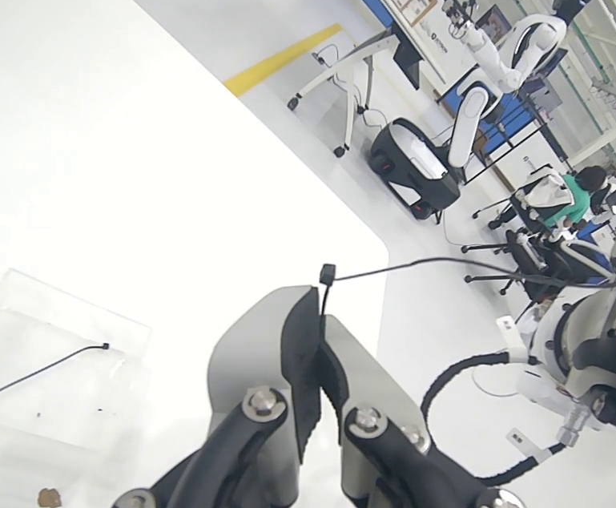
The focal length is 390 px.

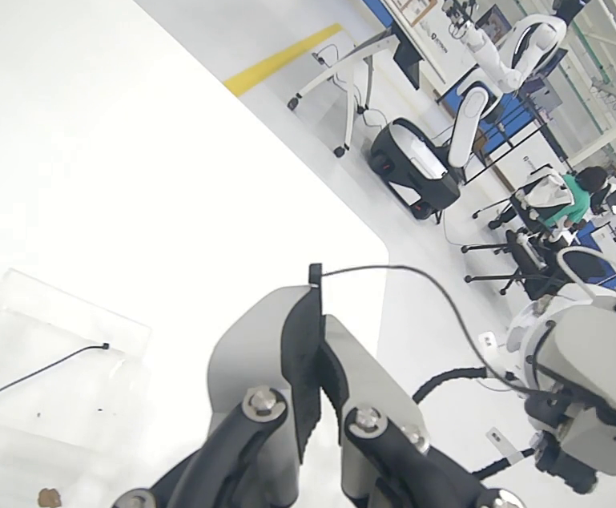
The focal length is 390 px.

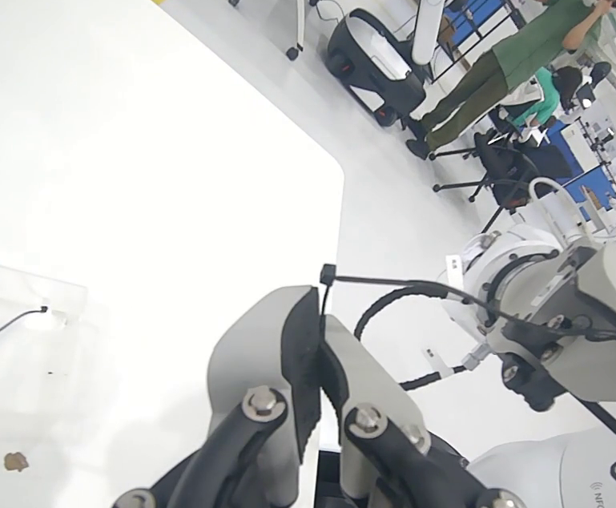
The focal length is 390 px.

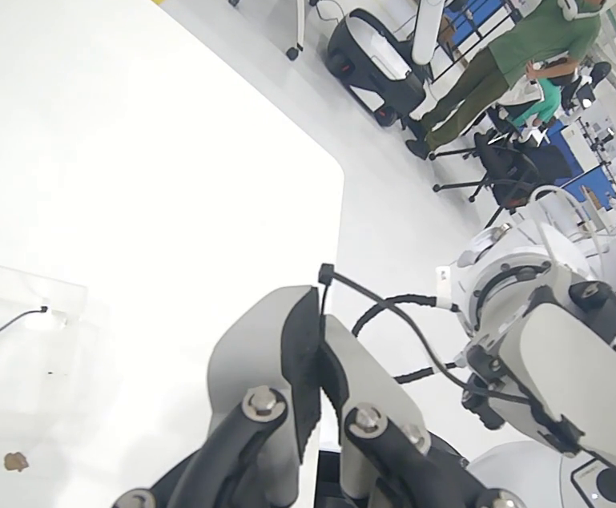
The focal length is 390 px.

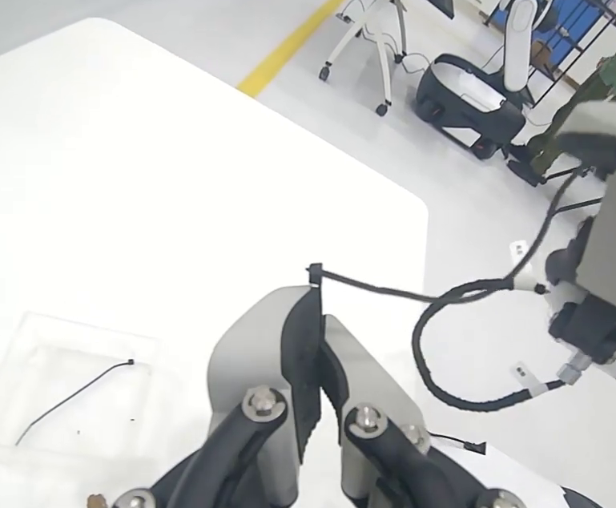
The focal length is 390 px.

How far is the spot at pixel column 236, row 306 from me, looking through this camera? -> 1.3 ft
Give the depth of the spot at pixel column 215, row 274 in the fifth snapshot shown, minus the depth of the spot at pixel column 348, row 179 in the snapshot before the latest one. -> -6.3 ft
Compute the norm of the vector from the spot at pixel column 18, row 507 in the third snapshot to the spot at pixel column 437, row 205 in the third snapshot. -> 10.1 ft
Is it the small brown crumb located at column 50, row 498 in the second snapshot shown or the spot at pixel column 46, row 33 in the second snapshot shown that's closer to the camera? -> the small brown crumb located at column 50, row 498 in the second snapshot shown
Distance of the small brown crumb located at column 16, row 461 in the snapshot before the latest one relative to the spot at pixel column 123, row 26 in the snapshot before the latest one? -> 1.6 ft
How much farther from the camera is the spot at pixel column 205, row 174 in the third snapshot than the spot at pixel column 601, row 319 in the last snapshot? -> 1.2 ft
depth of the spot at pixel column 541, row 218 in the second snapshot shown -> 11.7 ft
